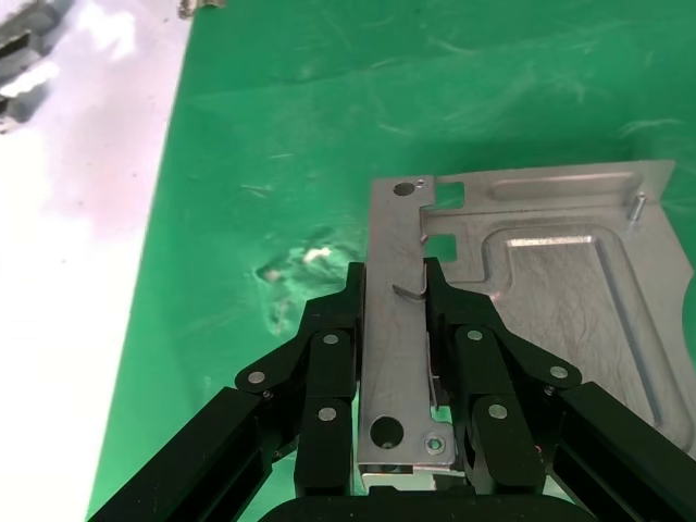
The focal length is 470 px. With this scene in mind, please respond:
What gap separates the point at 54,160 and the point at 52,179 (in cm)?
2.4

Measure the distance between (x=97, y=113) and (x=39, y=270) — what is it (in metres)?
0.174

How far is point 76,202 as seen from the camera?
1.561 feet

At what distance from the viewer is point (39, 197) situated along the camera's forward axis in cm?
49.9

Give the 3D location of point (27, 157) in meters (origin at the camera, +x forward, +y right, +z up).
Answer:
(0.525, -0.351, 0.114)

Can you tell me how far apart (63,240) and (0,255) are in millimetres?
89

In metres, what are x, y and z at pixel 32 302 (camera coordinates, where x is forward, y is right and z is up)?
(0.460, -0.304, -0.041)

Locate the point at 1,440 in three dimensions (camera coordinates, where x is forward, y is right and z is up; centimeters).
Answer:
(42.8, -31.1, -16.2)

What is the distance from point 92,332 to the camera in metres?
0.423

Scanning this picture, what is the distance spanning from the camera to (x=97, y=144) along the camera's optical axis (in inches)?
19.37

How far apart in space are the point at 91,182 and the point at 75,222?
43 millimetres

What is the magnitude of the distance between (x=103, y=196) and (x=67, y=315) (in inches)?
4.66

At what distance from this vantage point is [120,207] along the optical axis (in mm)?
454

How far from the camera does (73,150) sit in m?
0.501

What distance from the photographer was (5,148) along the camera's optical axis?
1.790 feet

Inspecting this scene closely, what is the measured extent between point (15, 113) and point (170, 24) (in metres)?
0.203

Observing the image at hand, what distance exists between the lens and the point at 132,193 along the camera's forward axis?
453 mm

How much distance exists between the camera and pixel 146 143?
1.533ft
